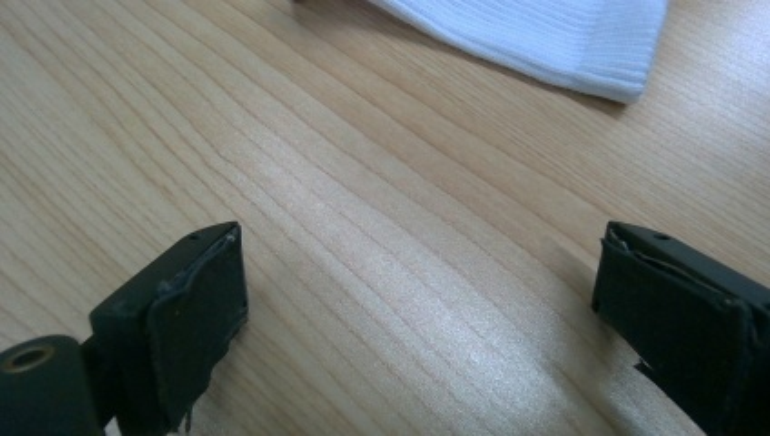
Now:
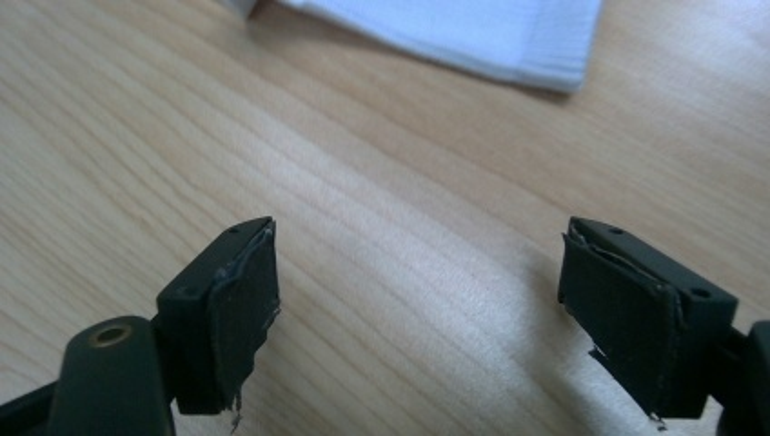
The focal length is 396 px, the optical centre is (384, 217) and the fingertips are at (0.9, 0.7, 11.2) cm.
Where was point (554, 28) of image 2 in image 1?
[614, 39]
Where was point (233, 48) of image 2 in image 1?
[277, 28]
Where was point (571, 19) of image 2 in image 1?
[632, 30]
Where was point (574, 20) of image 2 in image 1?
[636, 32]
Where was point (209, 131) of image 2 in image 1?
[245, 105]
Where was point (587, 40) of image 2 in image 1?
[649, 52]
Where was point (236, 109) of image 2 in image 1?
[276, 87]
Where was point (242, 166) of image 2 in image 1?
[278, 142]
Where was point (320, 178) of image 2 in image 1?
[361, 164]
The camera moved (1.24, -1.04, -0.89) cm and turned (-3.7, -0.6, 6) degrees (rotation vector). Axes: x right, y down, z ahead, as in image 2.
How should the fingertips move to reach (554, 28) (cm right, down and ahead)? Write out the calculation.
Same point in image 1: (614, 39)
Lens distortion: small
With the camera's turn undone = (614, 39) rotated by (3.7, 0.6, -6) degrees = (605, -18)
Shift in x = 605 - 554 = 51 px
Pixels from centre = 605 - 384 = 221 px
Depth = (focal length * move right - pixels from centre * move ahead) / shift = (396 * 1.24 - 221 * (-0.89)) / 51 = (491.04 - (-196.69)) / 51 = 687.73 / 51 = 13.5 cm
Right of the camera = (x - centre x) * depth / focal length = (554 - 384) * 13.5 / 396 = 5.8 cm
Down from the camera = (y - centre y) * depth / focal length = (28 - 217) * 13.5 / 396 = -6.4 cm
Offset = (right, down, depth) - fingertips = (5.8, -6.4, 13.5) - (0.9, 0.7, 11.2) = (4.9, -7.1, 2.3) cm
Between the fingers? no
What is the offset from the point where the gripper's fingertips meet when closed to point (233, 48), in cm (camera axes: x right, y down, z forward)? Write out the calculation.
Same point in image 1: (277, 28)
Lens distortion: small
With the camera's turn undone = (277, 28) rotated by (3.7, 0.6, -6) degrees = (257, 9)
Shift in y = 9 - 48 = -39 px
Pixels from centre = 9 - 217 = -208 px
Depth = (focal length * move down - pixels from centre * move ahead) / shift = (396 * (-1.04) - (-208) * (-0.89)) / (-39) = (-411.84 - 185.12) / (-39) = -596.96 / (-39) = 15.3 cm
Right of the camera = (x - centre x) * depth / focal length = (233 - 384) * 15.3 / 396 = -5.8 cm
Down from the camera = (y - centre y) * depth / focal length = (48 - 217) * 15.3 / 396 = -6.5 cm
Offset = (right, down, depth) - fingertips = (-5.8, -6.5, 15.3) - (0.9, 0.7, 11.2) = (-6.7, -7.2, 4.1) cm
Between the fingers? no
